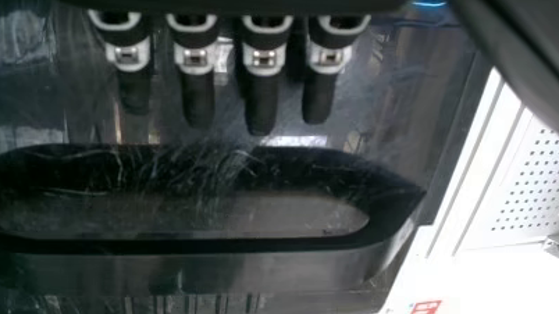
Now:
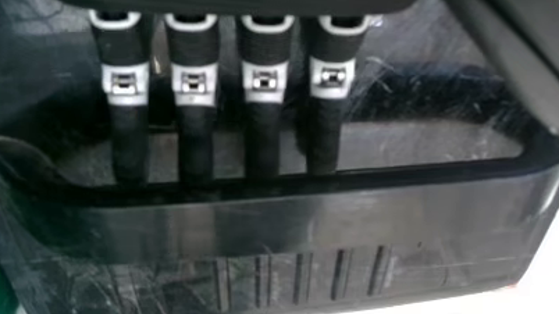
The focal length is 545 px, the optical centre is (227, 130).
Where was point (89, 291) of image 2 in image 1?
[22, 296]
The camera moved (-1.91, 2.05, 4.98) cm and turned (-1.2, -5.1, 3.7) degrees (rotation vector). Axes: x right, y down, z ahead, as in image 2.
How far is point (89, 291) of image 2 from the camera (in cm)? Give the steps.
Match in image 1: (22, 296)
Lens distortion: too large to triangulate
Estimated depth ≈ 19.7 cm
